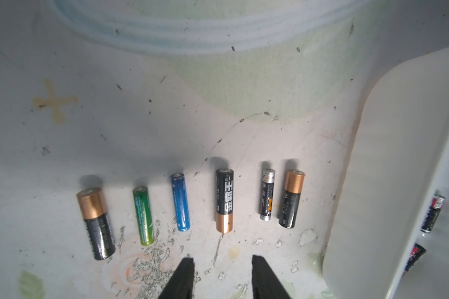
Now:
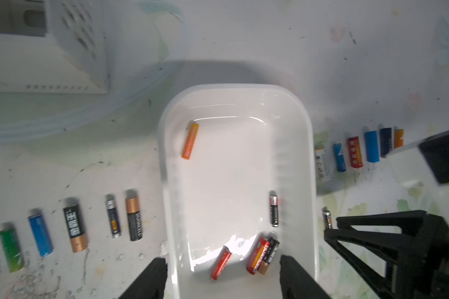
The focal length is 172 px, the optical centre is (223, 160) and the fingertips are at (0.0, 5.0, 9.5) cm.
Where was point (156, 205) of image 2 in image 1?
[312, 186]
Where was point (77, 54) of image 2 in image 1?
out of view
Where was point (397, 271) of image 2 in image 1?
out of view
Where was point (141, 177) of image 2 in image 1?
[307, 145]
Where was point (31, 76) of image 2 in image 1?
out of view
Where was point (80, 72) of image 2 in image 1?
out of view
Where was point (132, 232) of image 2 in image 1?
[288, 217]
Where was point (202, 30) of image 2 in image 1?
out of view
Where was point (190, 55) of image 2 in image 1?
out of view
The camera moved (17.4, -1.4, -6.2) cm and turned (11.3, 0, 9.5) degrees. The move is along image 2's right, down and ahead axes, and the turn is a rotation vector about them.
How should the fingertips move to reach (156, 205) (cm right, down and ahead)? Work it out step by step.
In image 1: (312, 186)
Lens distortion: small
Without the rotation = (312, 186) rotated by (-11.3, 0, -9.5) degrees = (322, 206)
Disparity in x = 322 - 156 = 166 px
Pixels from centre = 322 - 223 = 99 px
Depth = (focal length * move right - pixels from centre * move ahead) / disparity = (172 * 17.4 - 99 * (-6.2)) / 166 = (2992.8 - (-613.8)) / 166 = 3606.6 / 166 = 21.7 cm
Right of the camera ≈ -8.4 cm
Down from the camera ≈ 5.3 cm
Offset = (right, down, depth) - fingertips = (-8.4, 5.3, 21.7) - (0.0, 5.0, 9.5) = (-8.4, 0.3, 12.2) cm
Would the fingertips close on that exact spot? no
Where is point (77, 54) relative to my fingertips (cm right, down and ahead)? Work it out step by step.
In image 1: out of view, so can't triangulate
Estimated depth ≈ 14.5 cm
Right of the camera ≈ -12.3 cm
Down from the camera ≈ -8.4 cm
Offset = (right, down, depth) - fingertips = (-12.3, -8.4, 14.5) - (0.0, 5.0, 9.5) = (-12.3, -13.4, 5.0) cm
Would the fingertips close on that exact spot? no
